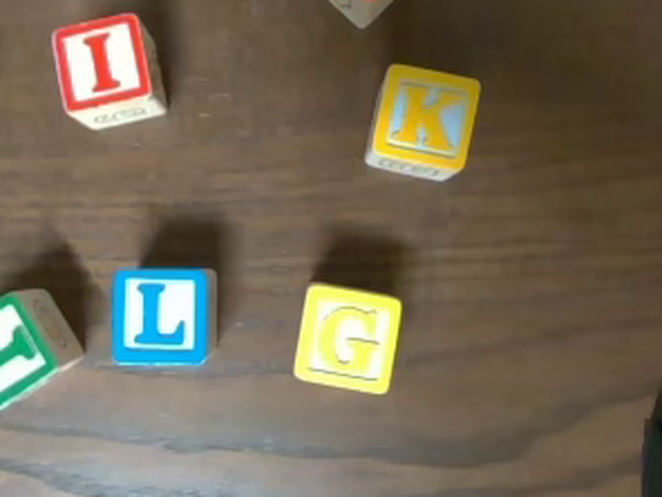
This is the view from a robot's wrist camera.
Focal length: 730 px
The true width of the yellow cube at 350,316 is 30 mm.
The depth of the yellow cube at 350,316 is 229 mm.
